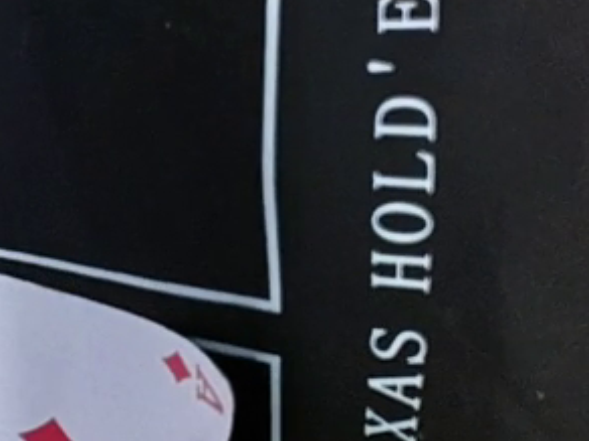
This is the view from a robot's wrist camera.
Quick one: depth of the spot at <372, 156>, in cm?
approx. 7.9 cm
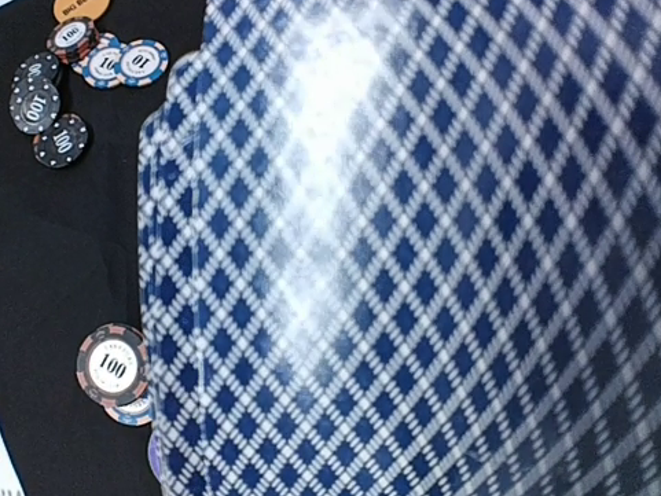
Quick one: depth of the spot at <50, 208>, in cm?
approx. 25.7 cm
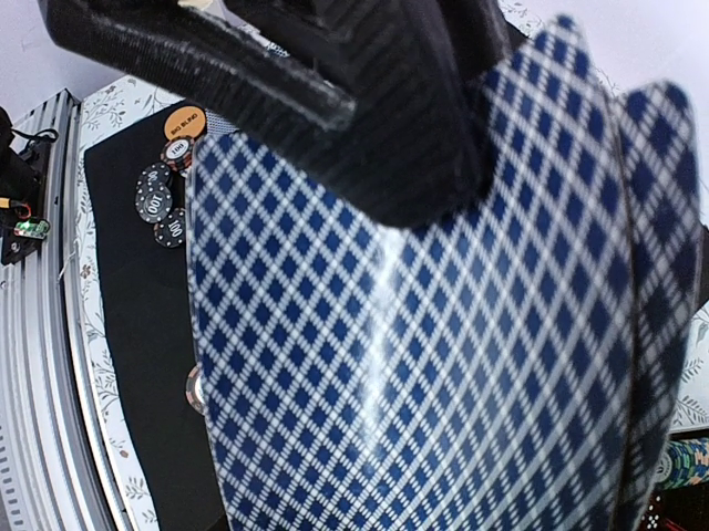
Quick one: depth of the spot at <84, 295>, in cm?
approx. 29.8 cm
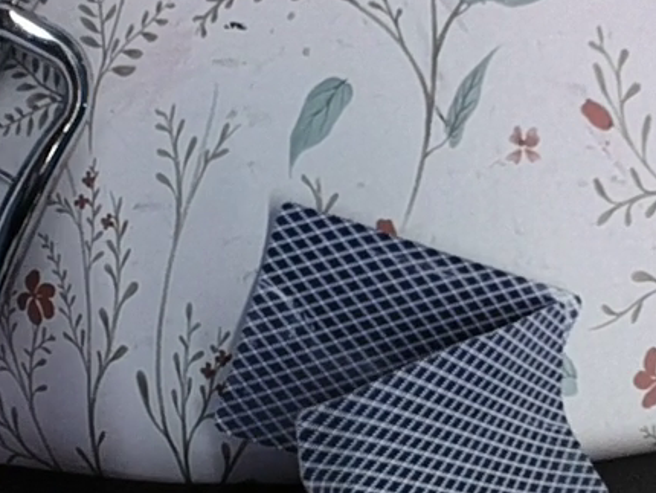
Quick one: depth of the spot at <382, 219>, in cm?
approx. 13.1 cm
